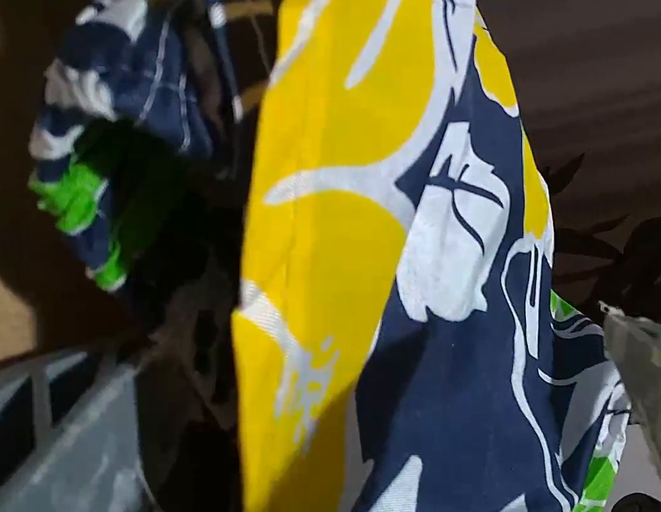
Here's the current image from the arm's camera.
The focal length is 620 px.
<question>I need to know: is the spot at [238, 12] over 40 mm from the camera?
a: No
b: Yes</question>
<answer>b</answer>
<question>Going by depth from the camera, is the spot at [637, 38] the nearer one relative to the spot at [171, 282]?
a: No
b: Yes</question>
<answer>a</answer>
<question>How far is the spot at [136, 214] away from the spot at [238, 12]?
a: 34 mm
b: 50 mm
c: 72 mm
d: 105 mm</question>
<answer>a</answer>
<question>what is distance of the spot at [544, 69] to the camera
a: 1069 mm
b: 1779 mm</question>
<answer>a</answer>
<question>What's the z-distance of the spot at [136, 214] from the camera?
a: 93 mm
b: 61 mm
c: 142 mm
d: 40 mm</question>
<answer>a</answer>
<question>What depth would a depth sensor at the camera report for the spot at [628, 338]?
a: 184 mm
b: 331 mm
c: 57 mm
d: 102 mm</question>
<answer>d</answer>
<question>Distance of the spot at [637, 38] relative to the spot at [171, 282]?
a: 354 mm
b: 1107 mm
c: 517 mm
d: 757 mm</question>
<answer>b</answer>
